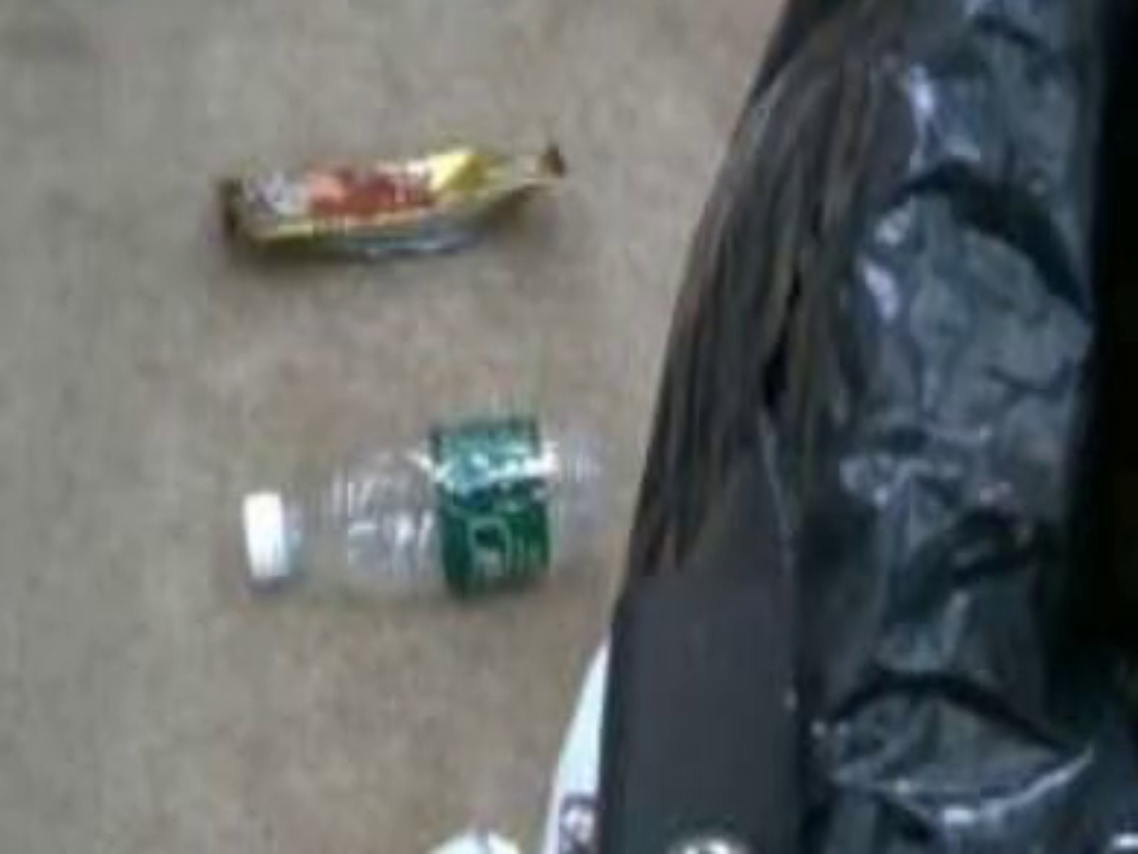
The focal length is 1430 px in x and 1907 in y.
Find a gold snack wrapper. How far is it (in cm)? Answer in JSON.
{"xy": [372, 206], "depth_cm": 82.6}
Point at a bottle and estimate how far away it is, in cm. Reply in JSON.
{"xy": [469, 513], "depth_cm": 68.2}
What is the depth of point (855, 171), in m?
0.118
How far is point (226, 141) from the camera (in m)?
0.861
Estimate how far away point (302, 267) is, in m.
0.817
